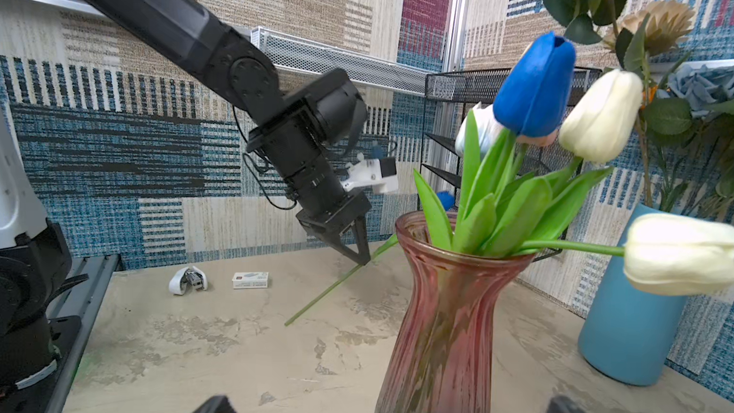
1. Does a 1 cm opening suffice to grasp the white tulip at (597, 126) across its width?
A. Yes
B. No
B
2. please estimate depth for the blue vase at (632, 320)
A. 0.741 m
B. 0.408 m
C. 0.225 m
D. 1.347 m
B
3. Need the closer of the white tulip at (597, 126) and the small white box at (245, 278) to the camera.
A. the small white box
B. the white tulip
B
